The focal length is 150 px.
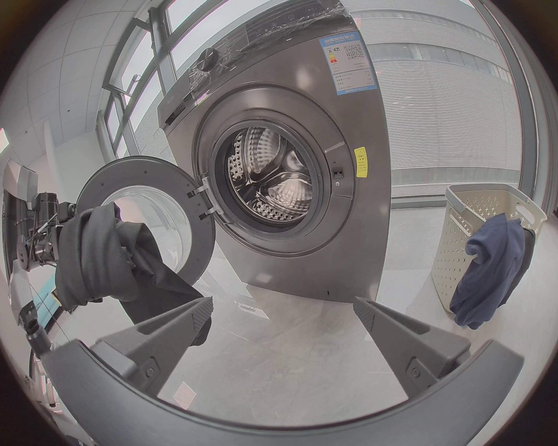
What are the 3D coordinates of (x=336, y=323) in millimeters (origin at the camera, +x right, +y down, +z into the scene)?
(193, 342, 436)

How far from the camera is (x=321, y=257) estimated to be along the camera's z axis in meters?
0.40

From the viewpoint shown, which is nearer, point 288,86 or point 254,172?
point 288,86

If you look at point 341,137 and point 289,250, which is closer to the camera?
point 341,137

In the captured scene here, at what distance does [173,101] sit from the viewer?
29.7cm

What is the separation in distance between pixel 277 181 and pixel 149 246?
1.832ft

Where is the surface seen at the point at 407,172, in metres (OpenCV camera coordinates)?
(0.854, -0.334, 0.789)

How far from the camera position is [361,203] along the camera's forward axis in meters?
0.28

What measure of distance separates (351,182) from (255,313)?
58.9 centimetres

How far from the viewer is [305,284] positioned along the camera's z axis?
19.62 inches

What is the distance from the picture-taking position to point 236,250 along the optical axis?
0.56 meters

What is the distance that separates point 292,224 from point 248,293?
431 millimetres

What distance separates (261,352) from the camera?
1.342 ft

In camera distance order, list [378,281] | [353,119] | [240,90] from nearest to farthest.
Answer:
[353,119]
[240,90]
[378,281]

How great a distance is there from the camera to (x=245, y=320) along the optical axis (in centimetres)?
54.1

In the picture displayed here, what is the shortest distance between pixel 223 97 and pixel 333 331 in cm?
72.3

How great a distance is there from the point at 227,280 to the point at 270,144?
2.360ft

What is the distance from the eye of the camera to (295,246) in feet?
1.40

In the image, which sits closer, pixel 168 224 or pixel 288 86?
pixel 288 86

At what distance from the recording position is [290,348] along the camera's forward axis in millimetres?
402

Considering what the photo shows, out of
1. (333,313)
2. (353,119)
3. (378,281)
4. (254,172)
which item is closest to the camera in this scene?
(353,119)

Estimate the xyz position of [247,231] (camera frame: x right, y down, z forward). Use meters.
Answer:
(-0.102, 0.027, 0.475)

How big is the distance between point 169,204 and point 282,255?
0.37m
